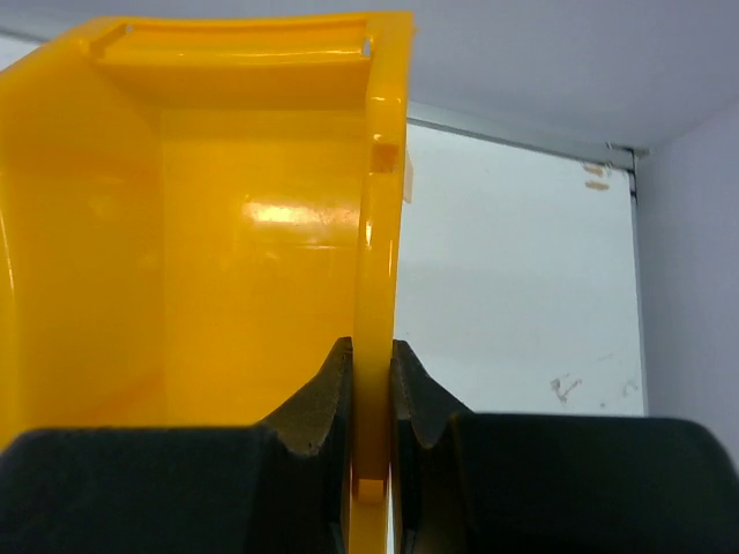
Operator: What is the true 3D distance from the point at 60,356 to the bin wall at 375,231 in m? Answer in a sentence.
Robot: Taking depth into account, the point at 60,356 and the bin wall at 375,231 are 0.128 metres apart.
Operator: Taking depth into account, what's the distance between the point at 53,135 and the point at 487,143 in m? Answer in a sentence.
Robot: The straight-line distance between the point at 53,135 and the point at 487,143 is 0.405 metres.
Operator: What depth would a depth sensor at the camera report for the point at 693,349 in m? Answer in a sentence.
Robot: The distance from the camera to the point at 693,349 is 0.424 metres.
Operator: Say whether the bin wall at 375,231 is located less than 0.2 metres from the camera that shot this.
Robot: yes
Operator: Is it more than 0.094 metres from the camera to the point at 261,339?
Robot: yes
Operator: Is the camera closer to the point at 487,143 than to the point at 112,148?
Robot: no
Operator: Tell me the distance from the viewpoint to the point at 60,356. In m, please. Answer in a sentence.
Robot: Seen from the camera, the point at 60,356 lies at a depth of 0.159 metres.
